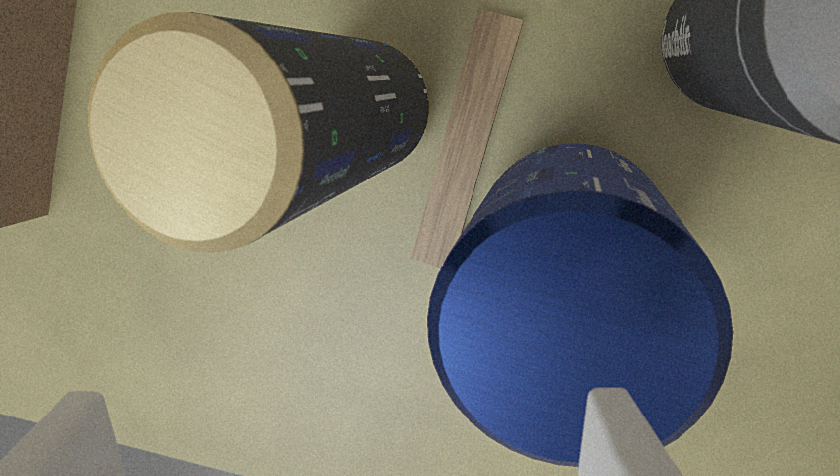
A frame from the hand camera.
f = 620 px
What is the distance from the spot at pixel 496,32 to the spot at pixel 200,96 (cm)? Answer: 14.1
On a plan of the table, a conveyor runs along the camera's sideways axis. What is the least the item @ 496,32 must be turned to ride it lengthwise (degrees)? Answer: 75
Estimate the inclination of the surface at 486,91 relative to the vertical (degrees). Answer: 90
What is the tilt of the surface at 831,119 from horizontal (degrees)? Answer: 45
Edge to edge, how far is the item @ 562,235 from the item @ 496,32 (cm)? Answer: 0.6
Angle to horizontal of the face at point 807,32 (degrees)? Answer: 0
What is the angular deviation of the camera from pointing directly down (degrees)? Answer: 20
